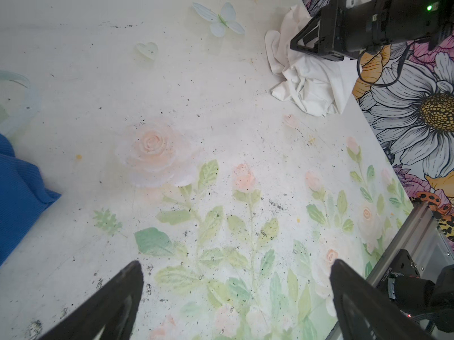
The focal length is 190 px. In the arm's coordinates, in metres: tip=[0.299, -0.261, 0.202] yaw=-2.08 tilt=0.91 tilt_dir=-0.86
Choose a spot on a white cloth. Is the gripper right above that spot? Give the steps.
White cloth: at (305, 85)
Spot straight below the gripper: (179, 254)
Offset right in the picture ≈ 0.249 m
Offset up in the picture ≈ 0.330 m
Picture right, in the arm's axes = (cos(yaw), sin(yaw)) = (cos(-2.08), sin(-2.08)) = (-0.487, -0.873)
Picture up, in the arm's axes = (-sin(yaw), cos(yaw)) = (0.873, -0.487)
Move = offset right × picture right + offset up × picture up = 0.249 × (-0.487, -0.873) + 0.330 × (0.873, -0.487) = (0.167, -0.378) m
New position = tip + move = (0.299, -0.261) + (0.167, -0.378) = (0.466, -0.639) m
Length of the move = √(0.167² + (-0.378)²) = 0.413 m
Lined up (within 0.02 m)? 0.413 ≥ 0.02, so no
